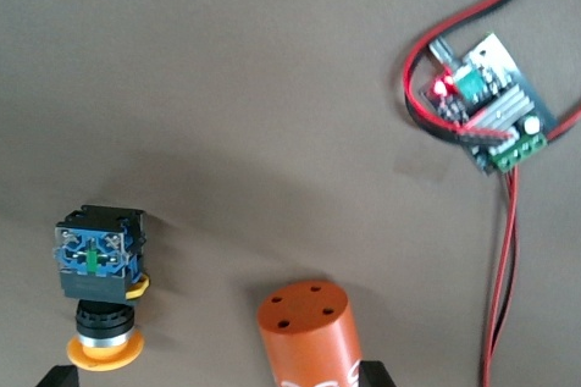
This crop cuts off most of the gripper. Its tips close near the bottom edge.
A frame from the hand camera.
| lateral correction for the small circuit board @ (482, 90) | Right |
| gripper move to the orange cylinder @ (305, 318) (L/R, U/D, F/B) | Right 35 mm, up 1 mm and forward 54 mm |
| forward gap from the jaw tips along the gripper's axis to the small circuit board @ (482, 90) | 39 mm |
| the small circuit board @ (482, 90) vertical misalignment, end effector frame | Up 102 mm |
